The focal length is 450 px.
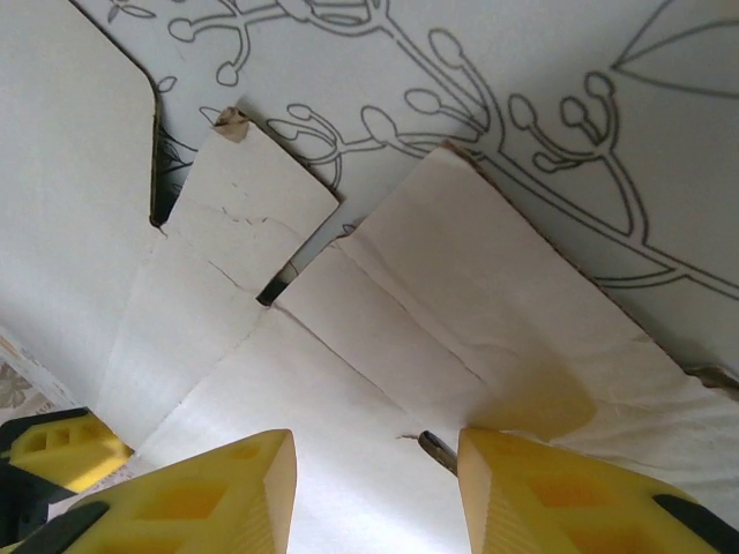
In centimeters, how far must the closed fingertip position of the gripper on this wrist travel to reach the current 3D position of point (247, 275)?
4.7

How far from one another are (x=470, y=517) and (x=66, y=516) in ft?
0.22

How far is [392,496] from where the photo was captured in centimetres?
13.0

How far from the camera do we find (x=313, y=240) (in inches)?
3.23

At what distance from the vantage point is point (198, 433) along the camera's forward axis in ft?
0.59

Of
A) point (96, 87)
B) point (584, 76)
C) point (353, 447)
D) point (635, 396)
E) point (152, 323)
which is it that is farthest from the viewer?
point (152, 323)

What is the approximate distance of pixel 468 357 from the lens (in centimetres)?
7.9

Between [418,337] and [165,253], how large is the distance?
72mm

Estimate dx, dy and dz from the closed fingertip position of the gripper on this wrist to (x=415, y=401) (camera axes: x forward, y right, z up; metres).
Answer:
(0.001, 0.008, 0.010)

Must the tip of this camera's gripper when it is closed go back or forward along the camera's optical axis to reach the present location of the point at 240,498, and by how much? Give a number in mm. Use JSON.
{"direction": "back", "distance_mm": 29}

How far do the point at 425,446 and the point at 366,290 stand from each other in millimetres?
45

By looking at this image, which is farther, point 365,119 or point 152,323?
point 152,323

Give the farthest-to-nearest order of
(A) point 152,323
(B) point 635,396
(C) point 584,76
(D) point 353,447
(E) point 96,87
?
1. (A) point 152,323
2. (D) point 353,447
3. (E) point 96,87
4. (B) point 635,396
5. (C) point 584,76

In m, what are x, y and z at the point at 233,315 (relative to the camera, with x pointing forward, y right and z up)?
(0.114, -0.035, -0.010)

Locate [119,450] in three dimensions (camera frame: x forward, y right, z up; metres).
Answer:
(0.249, -0.141, -0.097)

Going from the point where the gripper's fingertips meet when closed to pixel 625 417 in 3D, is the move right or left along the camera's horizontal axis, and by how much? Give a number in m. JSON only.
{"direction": "right", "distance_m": 0.038}

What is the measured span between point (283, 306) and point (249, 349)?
0.087 ft

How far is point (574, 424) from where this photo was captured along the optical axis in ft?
0.25

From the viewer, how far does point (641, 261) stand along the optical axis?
0.172 ft

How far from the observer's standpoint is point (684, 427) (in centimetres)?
6.5

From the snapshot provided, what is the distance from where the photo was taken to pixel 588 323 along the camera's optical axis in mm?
62

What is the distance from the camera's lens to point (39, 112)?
4.15 inches

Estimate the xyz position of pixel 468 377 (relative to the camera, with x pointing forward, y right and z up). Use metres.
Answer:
(0.082, 0.017, -0.018)

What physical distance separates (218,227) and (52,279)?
0.14m

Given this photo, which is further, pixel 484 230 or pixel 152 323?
pixel 152 323

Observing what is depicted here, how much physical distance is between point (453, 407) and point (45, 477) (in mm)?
258

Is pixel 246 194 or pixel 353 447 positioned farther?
pixel 353 447
